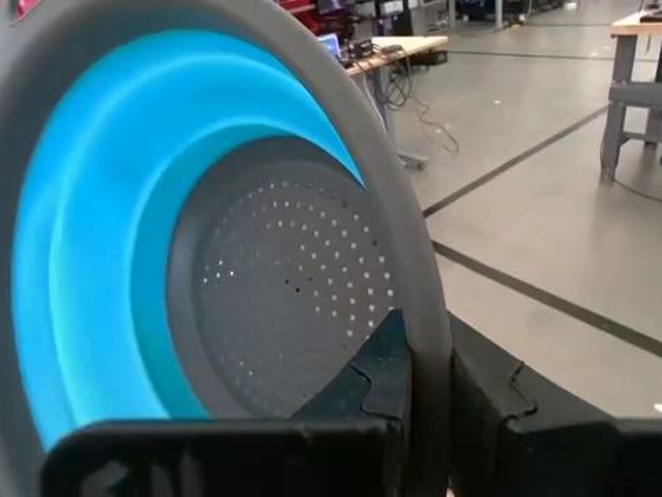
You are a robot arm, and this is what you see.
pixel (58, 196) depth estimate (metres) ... 0.179
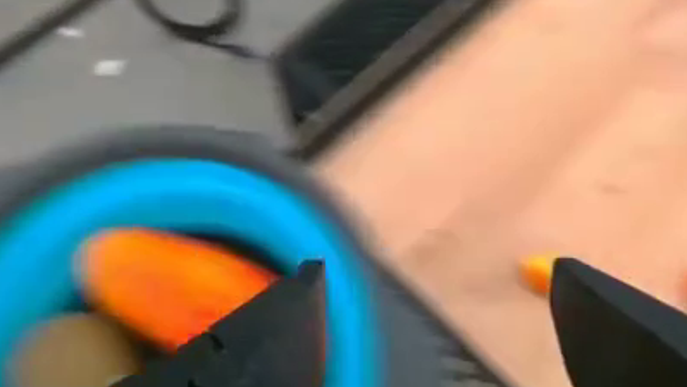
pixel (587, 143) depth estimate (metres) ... 0.484
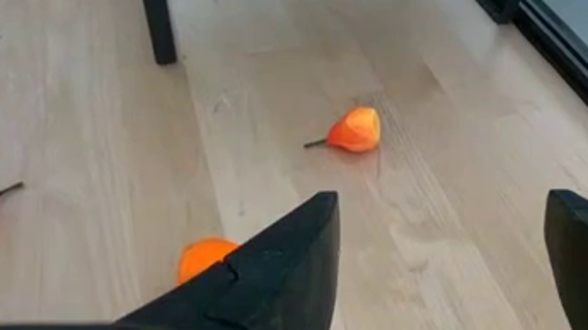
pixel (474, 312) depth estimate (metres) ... 0.302
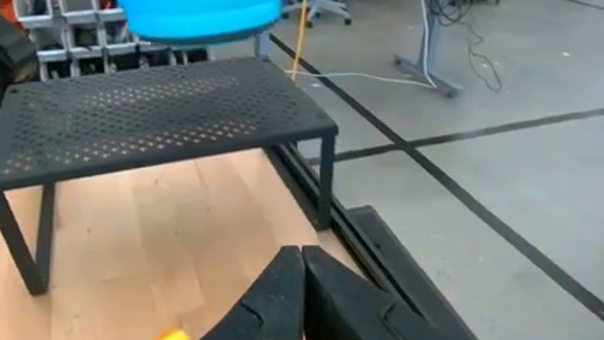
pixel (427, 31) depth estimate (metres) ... 3.231
